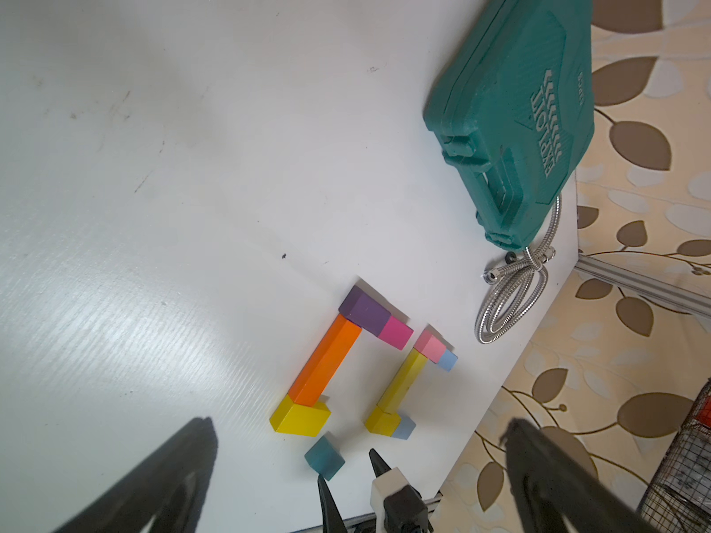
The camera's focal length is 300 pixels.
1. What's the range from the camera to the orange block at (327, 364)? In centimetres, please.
29.1 centimetres.
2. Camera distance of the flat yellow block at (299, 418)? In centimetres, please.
The depth is 29.3 centimetres.
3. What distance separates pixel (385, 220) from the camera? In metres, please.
It's 0.288 metres away.
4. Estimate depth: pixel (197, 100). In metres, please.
Close to 0.165 metres.
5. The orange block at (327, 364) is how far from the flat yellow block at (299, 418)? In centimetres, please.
About 5.7 centimetres, straight-line.
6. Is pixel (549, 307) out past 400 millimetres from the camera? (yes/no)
Yes.
